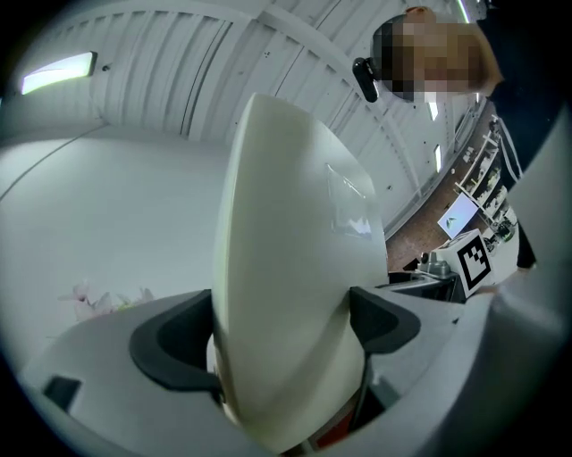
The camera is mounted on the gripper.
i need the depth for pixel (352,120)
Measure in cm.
Somewhere near 144.8 centimetres.

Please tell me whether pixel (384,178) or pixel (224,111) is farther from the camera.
My answer is pixel (384,178).

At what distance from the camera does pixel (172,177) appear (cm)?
Close to 55.6 centimetres.

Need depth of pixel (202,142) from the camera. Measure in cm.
Around 105.4 centimetres.

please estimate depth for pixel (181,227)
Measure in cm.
Somewhere near 43.3 centimetres.

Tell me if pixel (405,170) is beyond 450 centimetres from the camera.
no

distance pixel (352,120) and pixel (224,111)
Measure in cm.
roughly 160.7 centimetres

